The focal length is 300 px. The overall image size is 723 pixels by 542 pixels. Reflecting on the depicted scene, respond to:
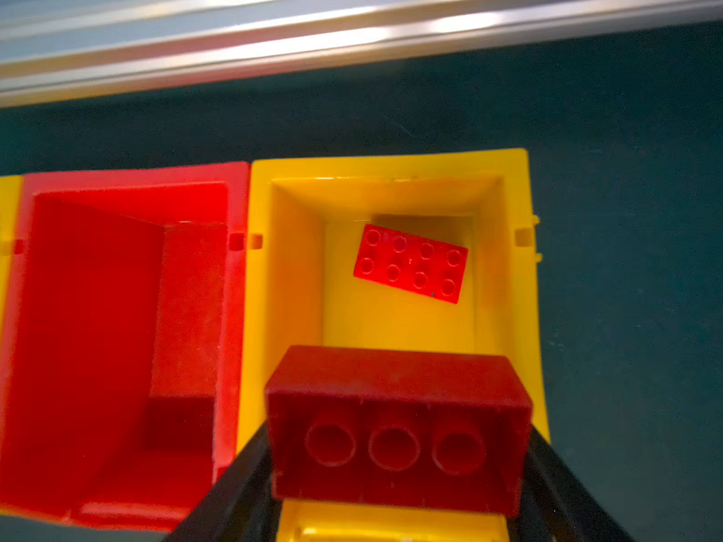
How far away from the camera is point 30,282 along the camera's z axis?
15.0 centimetres

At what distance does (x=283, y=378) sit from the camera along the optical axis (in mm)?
71

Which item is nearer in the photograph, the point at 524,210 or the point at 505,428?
the point at 505,428

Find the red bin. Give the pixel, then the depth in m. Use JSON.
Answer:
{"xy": [85, 329], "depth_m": 0.172}

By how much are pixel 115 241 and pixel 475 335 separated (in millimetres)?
219

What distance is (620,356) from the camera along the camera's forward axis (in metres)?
0.174

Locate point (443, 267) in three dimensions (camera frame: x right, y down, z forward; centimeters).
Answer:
(4.7, -0.3, 17.2)

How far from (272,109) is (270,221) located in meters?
0.130

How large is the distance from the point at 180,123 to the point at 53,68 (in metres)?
0.069

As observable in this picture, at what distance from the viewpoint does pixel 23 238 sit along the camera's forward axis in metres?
0.150

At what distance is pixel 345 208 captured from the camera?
0.172m

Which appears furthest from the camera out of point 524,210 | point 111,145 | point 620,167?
point 111,145

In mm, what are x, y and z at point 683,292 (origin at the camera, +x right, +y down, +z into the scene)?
(191, 12, 169)

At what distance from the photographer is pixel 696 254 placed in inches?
6.62

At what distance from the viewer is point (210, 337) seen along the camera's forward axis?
0.213 m

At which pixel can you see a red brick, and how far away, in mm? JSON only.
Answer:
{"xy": [396, 390], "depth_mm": 68}

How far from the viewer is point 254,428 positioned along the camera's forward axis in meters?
0.125

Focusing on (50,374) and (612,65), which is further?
(612,65)
